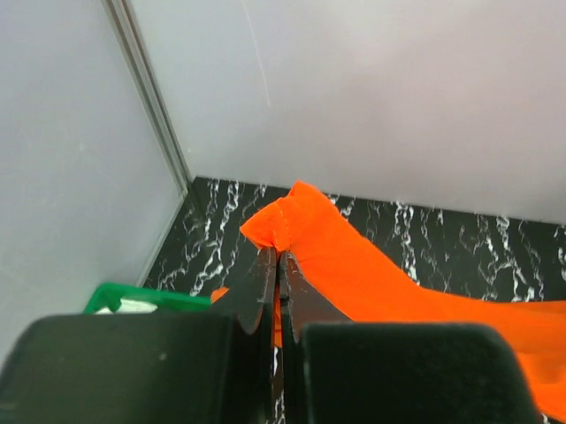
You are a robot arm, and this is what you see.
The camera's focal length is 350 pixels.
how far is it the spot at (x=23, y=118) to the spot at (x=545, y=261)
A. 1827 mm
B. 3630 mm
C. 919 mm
C.
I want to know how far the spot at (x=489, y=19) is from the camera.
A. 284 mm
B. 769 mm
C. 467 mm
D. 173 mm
C.
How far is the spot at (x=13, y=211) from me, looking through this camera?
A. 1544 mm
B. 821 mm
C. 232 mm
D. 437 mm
D.
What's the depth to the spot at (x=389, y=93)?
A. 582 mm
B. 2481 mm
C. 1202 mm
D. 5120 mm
A.
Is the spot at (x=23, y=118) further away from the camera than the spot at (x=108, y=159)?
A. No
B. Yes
A.
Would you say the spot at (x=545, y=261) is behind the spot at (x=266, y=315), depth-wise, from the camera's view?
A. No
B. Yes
B.
